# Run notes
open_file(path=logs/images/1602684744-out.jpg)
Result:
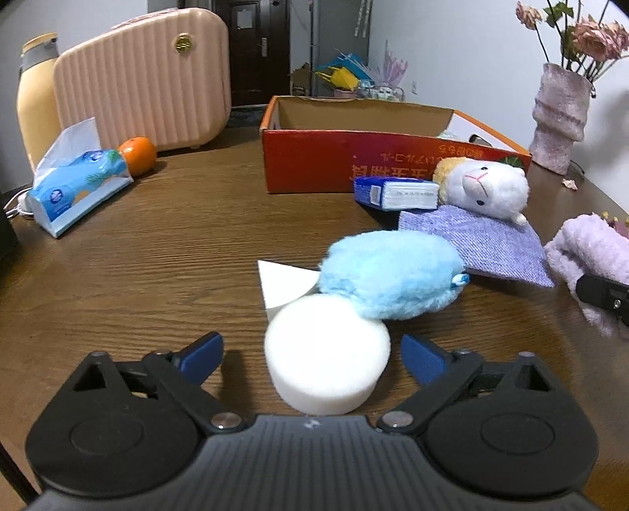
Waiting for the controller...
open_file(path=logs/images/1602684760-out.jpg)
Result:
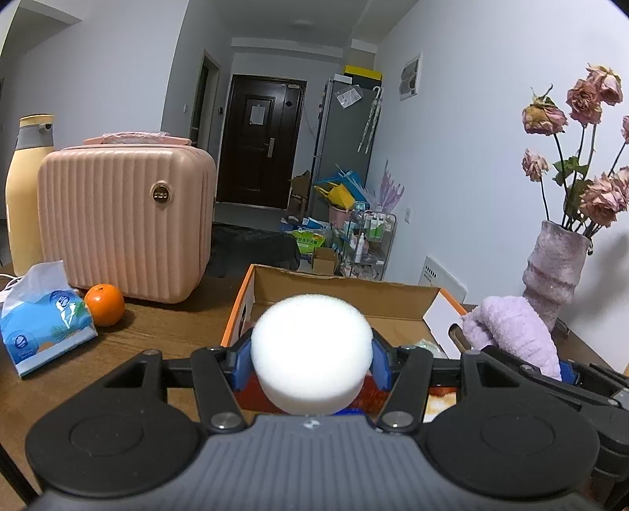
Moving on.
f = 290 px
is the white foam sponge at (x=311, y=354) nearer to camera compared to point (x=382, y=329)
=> yep
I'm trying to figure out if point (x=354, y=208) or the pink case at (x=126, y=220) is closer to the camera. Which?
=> pink case at (x=126, y=220)
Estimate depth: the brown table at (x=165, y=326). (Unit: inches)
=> 14.5
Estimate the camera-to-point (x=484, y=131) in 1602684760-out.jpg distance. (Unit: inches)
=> 40.2
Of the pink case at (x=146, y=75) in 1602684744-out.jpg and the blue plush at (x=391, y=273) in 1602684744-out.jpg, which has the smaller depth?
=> blue plush
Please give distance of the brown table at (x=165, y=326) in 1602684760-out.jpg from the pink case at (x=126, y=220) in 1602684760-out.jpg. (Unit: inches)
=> 6.3
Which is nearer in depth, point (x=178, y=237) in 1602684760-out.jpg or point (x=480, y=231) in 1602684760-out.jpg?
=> point (x=178, y=237) in 1602684760-out.jpg
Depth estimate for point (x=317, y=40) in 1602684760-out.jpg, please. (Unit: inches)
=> 132.8
